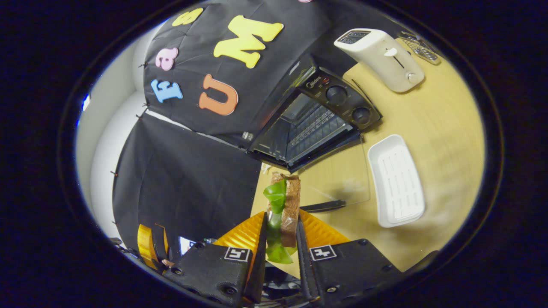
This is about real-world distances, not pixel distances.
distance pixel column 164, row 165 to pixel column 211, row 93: 37.4 in
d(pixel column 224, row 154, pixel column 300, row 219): 41.5 in
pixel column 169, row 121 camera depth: 34.1 in
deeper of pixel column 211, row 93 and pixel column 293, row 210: pixel column 211, row 93
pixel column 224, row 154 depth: 42.1 in
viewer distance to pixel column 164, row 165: 41.2 in
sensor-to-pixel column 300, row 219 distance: 4.5 in
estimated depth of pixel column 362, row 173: 9.4 in
